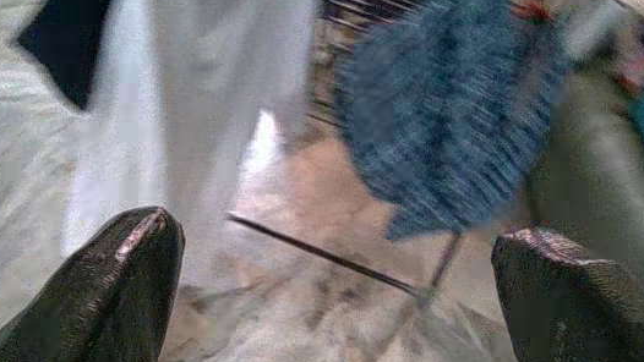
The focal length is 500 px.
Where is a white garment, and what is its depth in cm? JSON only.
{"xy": [190, 65], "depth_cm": 49.2}
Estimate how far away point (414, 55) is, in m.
0.449
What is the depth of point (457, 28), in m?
0.452
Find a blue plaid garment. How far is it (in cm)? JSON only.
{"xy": [446, 93], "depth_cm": 48.9}
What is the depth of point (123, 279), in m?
0.070
